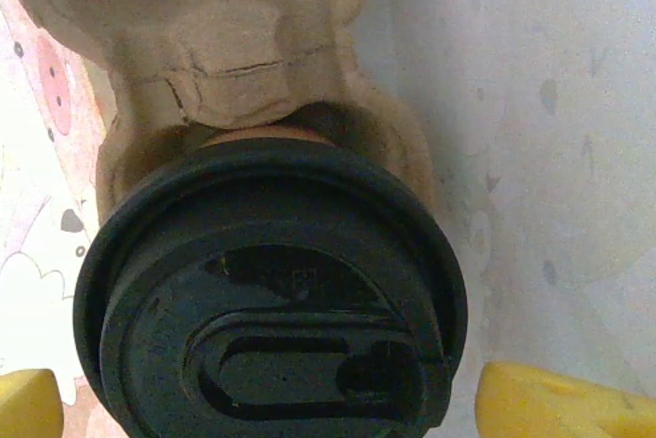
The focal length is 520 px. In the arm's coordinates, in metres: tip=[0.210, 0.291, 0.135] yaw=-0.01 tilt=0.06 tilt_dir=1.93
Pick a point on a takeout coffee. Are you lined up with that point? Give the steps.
Takeout coffee: pixel (270, 321)
Going straight down, the gripper lands at: (270, 354)
Gap right in the image ≈ 0.000 m
Gap up in the image ≈ 0.008 m
Image right, in the arm's axes = (cos(yaw), sin(yaw)) = (cos(-0.01), sin(-0.01)) = (1.000, -0.010)
Image up, in the arm's axes = (-sin(yaw), cos(yaw)) = (0.010, 1.000)
Move = gap right * image right + gap up * image up = 0.000 * (1.000, -0.010) + 0.008 * (0.010, 1.000) = (0.000, 0.008) m
New position = tip + move = (0.210, 0.291) + (0.000, 0.008) = (0.210, 0.299) m
Length of the move = sqrt(0.000^2 + 0.008^2) = 0.008 m
Lined up (within 0.02 m)? 0.008 < 0.02, so yes
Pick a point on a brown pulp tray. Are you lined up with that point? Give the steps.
Brown pulp tray: pixel (222, 7)
Going straight down, the gripper lands at: (270, 354)
Gap right in the image ≈ -0.013 m
Gap up in the image ≈ 0.062 m
Image right, in the arm's axes = (cos(yaw), sin(yaw)) = (cos(-0.01), sin(-0.01)) = (1.000, -0.010)
Image up, in the arm's axes = (-sin(yaw), cos(yaw)) = (0.010, 1.000)
Move = gap right * image right + gap up * image up = -0.013 * (1.000, -0.010) + 0.062 * (0.010, 1.000) = (-0.012, 0.062) m
New position = tip + move = (0.210, 0.291) + (-0.012, 0.062) = (0.198, 0.353) m
Length of the move = sqrt((-0.012)^2 + 0.062^2) = 0.063 m
Lined up (within 0.02 m)? 0.063 >= 0.02, so no
